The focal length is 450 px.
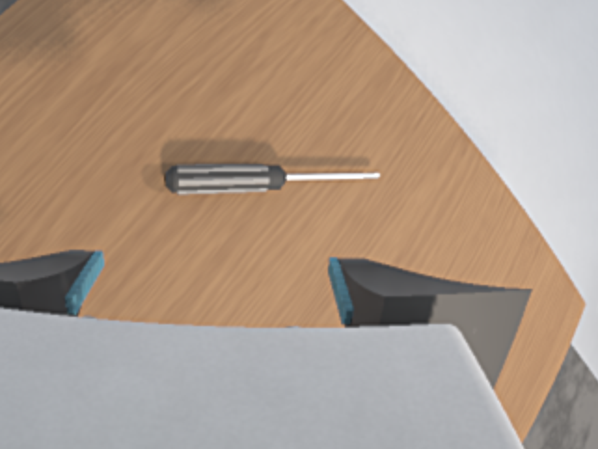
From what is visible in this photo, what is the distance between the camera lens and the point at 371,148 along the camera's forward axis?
241 millimetres

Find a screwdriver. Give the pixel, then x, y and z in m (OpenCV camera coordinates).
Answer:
[239,177], at (-0.026, -0.020, 0.196)

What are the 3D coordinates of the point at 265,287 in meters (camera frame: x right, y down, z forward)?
(-0.015, 0.030, 0.210)

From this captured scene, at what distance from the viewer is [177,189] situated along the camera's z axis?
0.611 ft

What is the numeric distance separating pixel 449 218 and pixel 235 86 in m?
0.146

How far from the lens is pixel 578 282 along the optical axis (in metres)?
1.738

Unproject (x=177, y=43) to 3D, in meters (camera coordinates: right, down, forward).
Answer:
(-0.057, -0.087, 0.200)

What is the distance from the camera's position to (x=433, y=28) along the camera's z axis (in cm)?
147.3

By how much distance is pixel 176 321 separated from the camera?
192 mm

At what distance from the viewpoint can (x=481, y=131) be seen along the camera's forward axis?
1.521 meters

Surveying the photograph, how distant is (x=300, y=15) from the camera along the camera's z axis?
0.754ft

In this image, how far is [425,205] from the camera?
254 mm
